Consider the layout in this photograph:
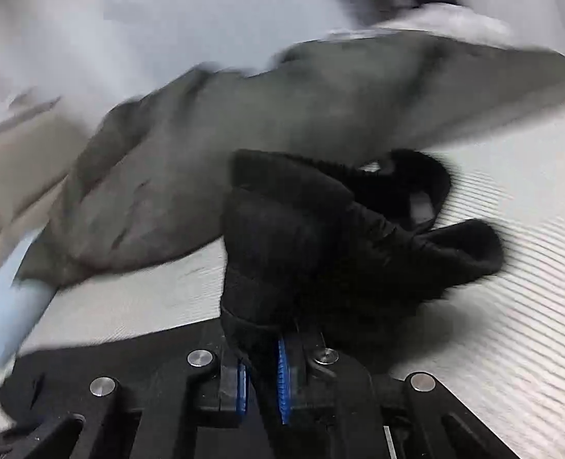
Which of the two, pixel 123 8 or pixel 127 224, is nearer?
pixel 127 224

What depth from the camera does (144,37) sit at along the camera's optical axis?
1.404 metres

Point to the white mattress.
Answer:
(552, 275)

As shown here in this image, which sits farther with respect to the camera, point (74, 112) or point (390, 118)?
point (74, 112)

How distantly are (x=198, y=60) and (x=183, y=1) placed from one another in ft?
1.188

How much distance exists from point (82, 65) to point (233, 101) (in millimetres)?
1569

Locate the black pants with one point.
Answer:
(326, 234)

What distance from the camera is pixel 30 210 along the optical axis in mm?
1033

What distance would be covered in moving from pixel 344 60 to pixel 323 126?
0.161 metres

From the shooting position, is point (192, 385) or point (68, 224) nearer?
point (192, 385)

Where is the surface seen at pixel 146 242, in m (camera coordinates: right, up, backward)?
(-0.302, -0.032, -0.660)

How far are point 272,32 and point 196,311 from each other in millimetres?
1515

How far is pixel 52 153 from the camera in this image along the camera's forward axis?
1.271 meters

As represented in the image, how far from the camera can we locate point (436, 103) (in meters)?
0.527

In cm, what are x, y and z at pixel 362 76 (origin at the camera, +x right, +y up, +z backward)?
(15.6, 28.5, -53.8)

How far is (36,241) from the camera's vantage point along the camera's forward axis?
781 millimetres

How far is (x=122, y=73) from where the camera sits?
4.940ft

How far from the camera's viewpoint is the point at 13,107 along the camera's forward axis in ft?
4.174

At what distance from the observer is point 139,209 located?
666mm
